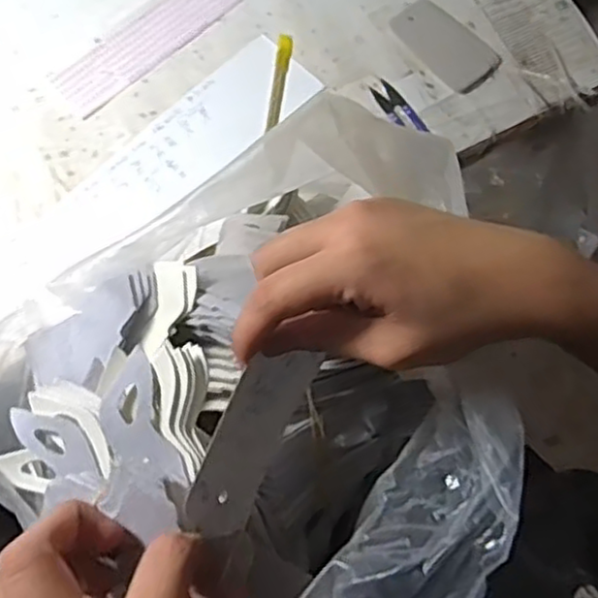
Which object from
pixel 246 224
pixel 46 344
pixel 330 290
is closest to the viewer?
pixel 330 290

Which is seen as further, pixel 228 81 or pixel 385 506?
pixel 228 81

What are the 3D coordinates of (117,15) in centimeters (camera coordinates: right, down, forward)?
(-18.2, -28.4, 65.4)

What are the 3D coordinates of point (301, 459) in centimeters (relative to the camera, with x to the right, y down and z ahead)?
(0.1, 8.8, 42.5)

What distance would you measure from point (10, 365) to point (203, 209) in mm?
172

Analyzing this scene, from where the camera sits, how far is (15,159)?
2.085ft

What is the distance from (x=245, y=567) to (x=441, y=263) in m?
0.173

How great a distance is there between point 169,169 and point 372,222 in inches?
14.57

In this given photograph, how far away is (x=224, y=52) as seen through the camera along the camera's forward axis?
66.7cm

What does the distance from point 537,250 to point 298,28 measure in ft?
1.484

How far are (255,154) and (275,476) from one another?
0.180 meters

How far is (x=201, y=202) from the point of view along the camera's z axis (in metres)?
0.338

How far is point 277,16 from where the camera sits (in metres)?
0.679

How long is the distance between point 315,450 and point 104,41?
17.85 inches

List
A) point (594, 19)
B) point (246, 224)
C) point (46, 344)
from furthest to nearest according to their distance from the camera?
1. point (594, 19)
2. point (246, 224)
3. point (46, 344)

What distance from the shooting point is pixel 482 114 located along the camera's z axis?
0.668 metres

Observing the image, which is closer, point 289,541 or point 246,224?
point 289,541

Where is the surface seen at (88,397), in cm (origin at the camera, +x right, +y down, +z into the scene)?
(-10.5, 4.6, 36.1)

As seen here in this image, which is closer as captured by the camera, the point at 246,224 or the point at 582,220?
the point at 246,224

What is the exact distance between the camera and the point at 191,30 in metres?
0.670

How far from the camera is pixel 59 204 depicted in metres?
0.629

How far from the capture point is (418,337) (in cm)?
31.8

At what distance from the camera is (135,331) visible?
1.346ft
